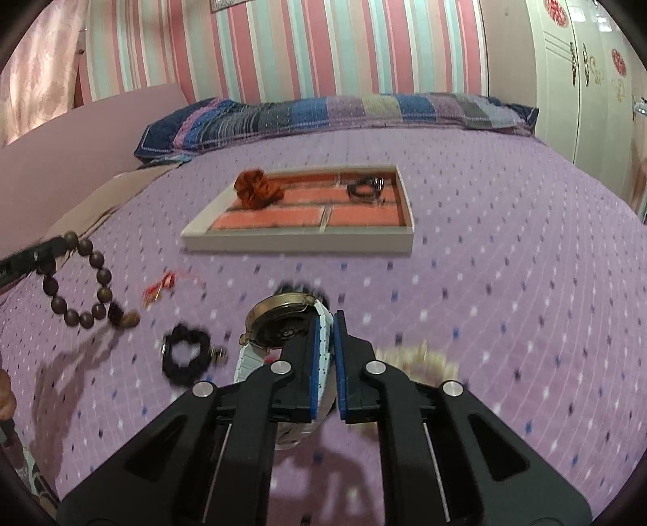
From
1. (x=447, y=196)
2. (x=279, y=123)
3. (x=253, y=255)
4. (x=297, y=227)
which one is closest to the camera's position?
(x=253, y=255)

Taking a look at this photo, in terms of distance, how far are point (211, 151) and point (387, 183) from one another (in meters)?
0.99

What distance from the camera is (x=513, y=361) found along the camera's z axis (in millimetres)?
158

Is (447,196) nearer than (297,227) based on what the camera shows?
No

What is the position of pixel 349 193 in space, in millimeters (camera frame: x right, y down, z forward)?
(50, -118, 448)

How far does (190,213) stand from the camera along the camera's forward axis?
0.50m

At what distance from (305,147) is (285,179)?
0.35 meters

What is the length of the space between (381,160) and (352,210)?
0.27 m

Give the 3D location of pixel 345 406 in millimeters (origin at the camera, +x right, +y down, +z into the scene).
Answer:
(6, 41, 60)

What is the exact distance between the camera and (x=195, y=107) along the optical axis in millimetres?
1294

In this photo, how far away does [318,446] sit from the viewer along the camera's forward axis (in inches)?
5.45

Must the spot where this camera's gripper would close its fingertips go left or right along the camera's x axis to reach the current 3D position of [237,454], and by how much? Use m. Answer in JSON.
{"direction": "left", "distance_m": 0.019}

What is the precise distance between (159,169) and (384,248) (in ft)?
3.52

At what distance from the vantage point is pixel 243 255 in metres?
0.33

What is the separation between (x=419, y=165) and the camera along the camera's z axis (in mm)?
545

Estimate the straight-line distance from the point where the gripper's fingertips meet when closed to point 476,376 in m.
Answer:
0.14

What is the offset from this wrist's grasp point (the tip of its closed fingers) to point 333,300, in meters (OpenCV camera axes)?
(0.010, 0.007, 0.123)

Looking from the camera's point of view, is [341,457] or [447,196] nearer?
[341,457]

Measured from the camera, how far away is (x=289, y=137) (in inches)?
39.18

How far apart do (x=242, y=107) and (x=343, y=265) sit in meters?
1.55

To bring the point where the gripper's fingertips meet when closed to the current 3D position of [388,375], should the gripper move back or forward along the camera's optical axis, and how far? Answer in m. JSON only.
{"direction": "back", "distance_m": 0.060}

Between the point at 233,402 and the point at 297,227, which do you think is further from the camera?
the point at 297,227

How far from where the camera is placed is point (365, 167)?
474 millimetres

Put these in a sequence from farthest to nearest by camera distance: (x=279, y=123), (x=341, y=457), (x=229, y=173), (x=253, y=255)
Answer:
(x=279, y=123), (x=229, y=173), (x=253, y=255), (x=341, y=457)

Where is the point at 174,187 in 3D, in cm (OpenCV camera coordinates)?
(-47.1, -22.1, 67.4)

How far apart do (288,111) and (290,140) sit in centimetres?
23.0

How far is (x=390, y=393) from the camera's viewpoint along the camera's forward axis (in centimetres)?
6.1
